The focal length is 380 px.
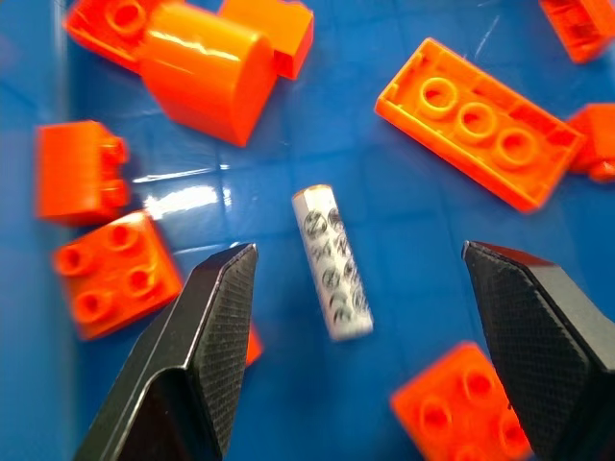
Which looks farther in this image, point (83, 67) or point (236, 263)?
point (83, 67)

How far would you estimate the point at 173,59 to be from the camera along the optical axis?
0.107 meters

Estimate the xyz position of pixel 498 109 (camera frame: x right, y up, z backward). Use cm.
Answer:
(7.0, 4.3, -13.4)

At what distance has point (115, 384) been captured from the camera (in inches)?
2.37

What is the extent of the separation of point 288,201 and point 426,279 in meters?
0.054

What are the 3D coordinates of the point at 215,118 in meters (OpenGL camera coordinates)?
(-0.027, 0.035, -0.120)

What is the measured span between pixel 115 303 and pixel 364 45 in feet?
0.423

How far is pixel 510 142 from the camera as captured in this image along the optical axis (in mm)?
131

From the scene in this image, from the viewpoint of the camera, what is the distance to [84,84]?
0.138 metres

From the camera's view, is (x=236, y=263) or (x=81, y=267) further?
(x=81, y=267)

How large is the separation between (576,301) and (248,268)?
0.068m

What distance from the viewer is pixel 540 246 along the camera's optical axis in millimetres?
132

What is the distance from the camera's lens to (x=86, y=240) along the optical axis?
113 millimetres

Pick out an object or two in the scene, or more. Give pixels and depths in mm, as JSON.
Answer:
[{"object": "battery", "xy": [332, 261], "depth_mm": 118}]

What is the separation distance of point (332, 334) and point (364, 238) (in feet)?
0.114

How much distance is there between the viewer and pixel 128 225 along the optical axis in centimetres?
11.5

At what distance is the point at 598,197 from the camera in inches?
5.36

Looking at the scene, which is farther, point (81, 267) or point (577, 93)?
point (577, 93)
